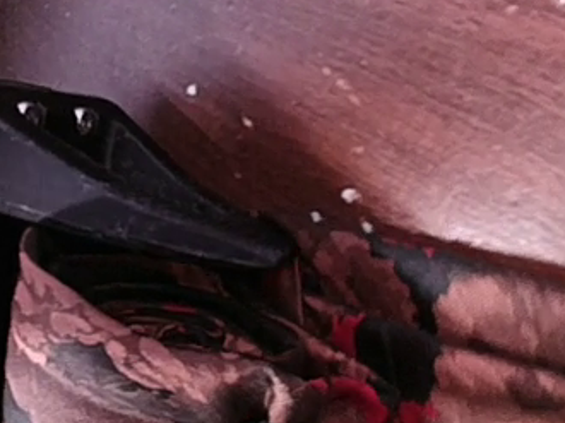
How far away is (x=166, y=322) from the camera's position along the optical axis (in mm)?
103

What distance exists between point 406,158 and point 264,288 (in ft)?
0.135

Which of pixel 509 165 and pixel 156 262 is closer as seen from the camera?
pixel 509 165

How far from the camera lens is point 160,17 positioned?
149 mm

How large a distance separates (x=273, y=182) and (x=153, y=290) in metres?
0.036

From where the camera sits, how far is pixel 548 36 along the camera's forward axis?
0.079 metres

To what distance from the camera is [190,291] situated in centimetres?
11.2

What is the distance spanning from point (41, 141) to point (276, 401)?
65 mm

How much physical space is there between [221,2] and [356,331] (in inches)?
3.17

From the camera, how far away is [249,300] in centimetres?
11.9

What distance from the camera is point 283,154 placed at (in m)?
0.123

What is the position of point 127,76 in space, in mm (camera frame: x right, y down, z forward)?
(-46, -40, 165)

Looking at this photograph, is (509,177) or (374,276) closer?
(509,177)

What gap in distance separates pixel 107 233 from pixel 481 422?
2.97 inches

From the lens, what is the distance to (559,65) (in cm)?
7.9

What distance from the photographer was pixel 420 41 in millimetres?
96

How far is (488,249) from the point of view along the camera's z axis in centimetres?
9.3

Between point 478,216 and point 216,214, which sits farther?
point 216,214

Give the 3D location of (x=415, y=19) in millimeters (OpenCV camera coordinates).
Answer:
(23, -33, 96)

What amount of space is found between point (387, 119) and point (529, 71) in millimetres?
29

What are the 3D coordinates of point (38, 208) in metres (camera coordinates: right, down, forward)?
(-0.047, 0.000, 0.106)
